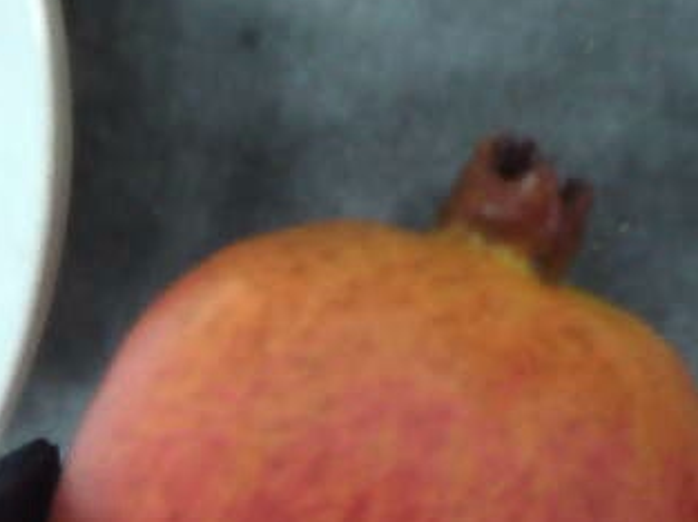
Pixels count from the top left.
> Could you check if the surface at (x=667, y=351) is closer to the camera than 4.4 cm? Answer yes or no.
No
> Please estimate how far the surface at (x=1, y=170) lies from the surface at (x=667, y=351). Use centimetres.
10.3 cm
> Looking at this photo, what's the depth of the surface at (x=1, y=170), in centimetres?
15.8 cm
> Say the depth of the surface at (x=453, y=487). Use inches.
3.4 in
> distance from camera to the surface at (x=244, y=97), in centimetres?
15.6 cm
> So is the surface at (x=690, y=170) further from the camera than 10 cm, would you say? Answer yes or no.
Yes
